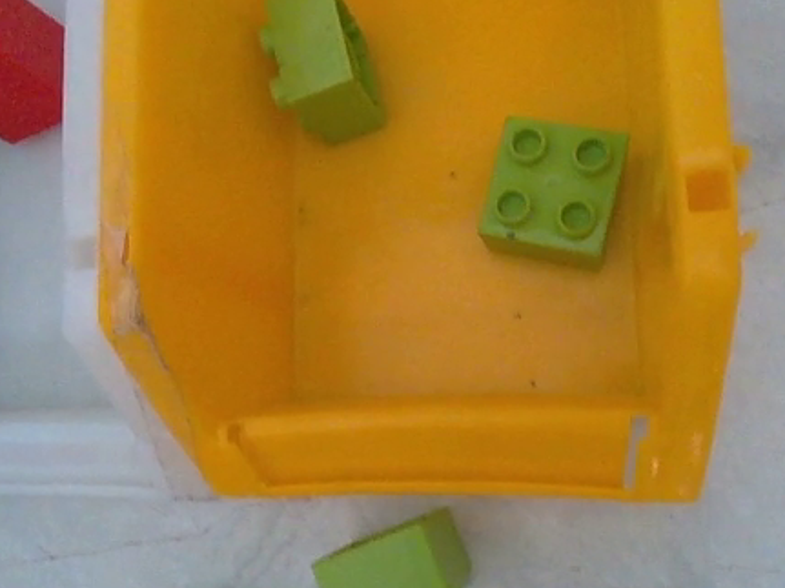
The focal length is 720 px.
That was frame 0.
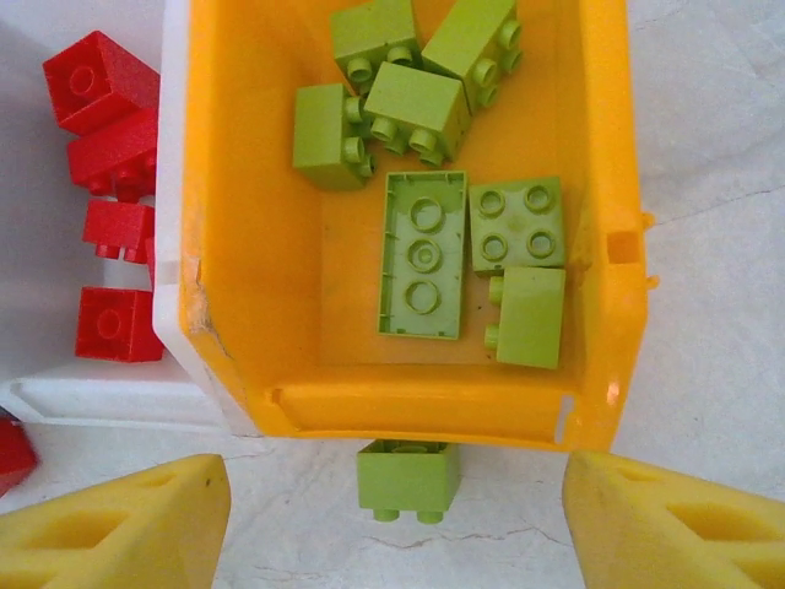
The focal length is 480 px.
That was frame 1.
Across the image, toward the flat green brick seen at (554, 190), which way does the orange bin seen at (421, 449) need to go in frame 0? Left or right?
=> right
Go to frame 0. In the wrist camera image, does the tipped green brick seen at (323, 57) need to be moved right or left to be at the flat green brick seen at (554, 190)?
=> right
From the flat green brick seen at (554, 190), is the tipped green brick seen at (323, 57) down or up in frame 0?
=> up
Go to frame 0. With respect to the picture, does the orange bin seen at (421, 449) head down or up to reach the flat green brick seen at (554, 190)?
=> up
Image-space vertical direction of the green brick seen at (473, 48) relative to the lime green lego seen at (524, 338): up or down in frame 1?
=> up
